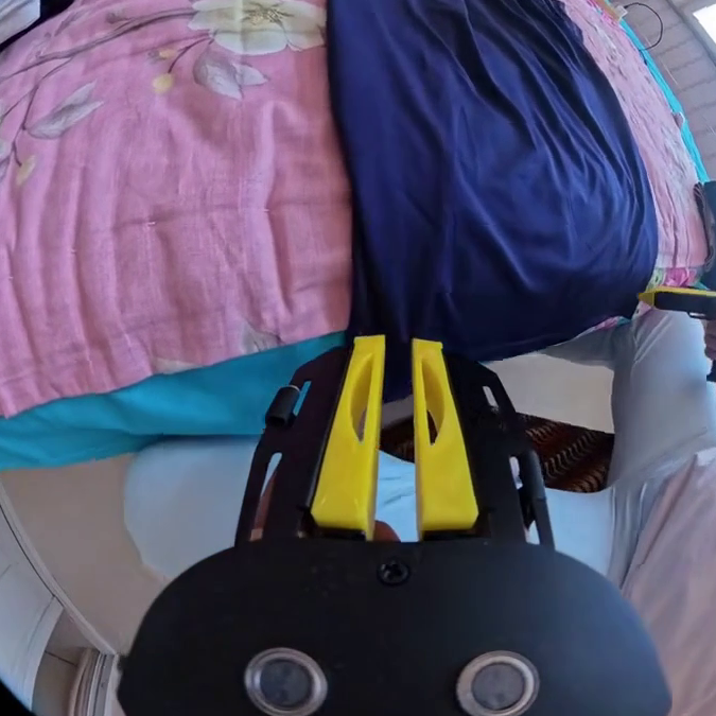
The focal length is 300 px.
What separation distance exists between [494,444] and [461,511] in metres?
0.022

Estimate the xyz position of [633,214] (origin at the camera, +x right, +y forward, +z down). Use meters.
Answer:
(0.332, 0.233, -0.174)

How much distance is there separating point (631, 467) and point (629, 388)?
0.489 feet

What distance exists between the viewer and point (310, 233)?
15.3 centimetres

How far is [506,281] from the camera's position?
0.197 meters

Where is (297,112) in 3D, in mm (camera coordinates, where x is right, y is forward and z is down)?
(-42, 140, -143)

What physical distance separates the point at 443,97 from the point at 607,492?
0.431 metres

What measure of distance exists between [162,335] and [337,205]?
0.119 metres

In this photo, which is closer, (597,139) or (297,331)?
(297,331)

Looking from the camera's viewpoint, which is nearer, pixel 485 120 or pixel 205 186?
pixel 205 186

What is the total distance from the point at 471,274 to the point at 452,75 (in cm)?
15.8

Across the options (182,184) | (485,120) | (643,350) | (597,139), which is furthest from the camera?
(643,350)

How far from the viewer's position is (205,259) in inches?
5.42

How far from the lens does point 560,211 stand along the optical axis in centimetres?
19.5

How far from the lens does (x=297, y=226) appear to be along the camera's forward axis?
0.494 feet

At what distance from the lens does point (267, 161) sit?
13.9 centimetres

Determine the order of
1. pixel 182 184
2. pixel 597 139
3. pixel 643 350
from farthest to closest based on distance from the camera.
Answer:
pixel 643 350 > pixel 597 139 > pixel 182 184

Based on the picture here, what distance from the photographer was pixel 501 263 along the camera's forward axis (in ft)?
0.618

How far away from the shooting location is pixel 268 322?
15.8cm

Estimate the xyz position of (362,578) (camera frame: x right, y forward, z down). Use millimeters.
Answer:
(-1, 48, 41)

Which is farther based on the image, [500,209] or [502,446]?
[500,209]

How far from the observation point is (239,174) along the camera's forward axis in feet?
0.445

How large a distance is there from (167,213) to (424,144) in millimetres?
156
